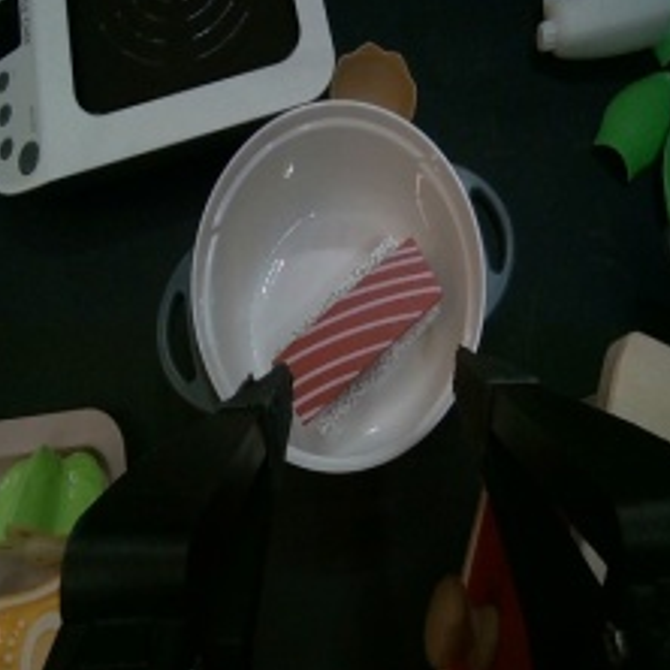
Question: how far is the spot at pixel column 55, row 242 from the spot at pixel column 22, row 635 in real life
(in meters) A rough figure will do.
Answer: Approx. 0.14 meters

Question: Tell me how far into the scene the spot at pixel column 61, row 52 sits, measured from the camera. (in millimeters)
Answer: Approx. 235 millimeters

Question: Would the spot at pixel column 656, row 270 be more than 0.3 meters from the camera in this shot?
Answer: No

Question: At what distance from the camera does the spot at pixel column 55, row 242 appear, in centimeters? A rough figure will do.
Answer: Approx. 25 centimeters

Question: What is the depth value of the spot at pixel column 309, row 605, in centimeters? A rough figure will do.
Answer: Approx. 21 centimeters

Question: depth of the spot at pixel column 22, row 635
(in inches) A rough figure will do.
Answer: Approx. 8 inches

